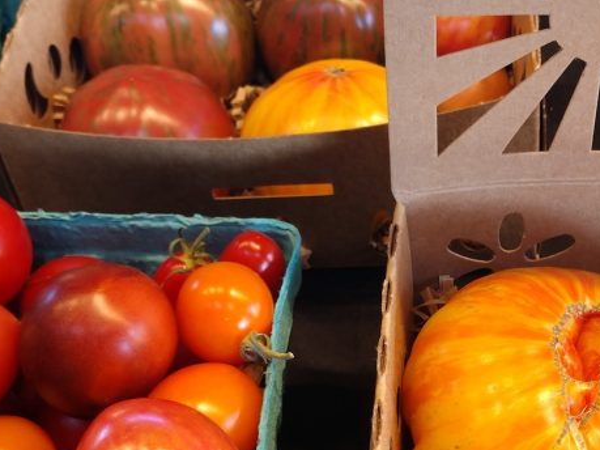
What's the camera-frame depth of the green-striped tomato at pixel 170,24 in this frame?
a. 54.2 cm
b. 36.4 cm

a

